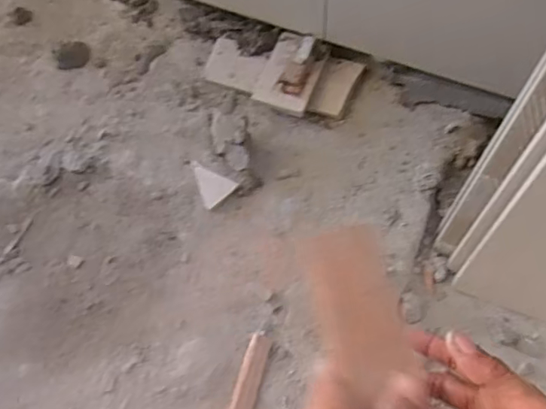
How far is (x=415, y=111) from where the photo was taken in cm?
54.0

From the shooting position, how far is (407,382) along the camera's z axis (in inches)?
13.23

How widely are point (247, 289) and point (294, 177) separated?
0.123m

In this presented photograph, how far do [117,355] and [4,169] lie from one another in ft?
0.757

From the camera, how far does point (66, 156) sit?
21.53 inches

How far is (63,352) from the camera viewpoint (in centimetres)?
48.3

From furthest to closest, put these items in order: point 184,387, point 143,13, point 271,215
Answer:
point 143,13, point 271,215, point 184,387

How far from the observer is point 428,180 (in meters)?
0.510

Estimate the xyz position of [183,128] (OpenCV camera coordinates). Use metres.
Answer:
(-0.094, -0.080, 0.554)

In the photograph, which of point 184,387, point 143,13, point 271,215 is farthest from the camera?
point 143,13

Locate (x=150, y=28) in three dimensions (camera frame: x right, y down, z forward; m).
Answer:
(-0.140, -0.201, 0.600)

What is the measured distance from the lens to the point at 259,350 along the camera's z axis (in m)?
0.463

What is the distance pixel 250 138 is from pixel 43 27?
0.295 m

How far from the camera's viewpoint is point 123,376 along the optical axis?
47.1 centimetres

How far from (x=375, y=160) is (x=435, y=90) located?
0.311 ft

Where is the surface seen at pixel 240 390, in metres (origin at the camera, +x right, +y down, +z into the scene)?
(-0.028, 0.161, 0.455)

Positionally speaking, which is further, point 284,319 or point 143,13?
point 143,13

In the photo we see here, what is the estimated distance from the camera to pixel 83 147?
552mm

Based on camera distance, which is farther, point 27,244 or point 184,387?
point 27,244

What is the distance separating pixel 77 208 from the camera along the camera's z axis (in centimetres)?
53.2

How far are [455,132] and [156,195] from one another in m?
0.307

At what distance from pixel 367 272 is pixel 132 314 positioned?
22.2cm

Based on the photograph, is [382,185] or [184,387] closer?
[184,387]
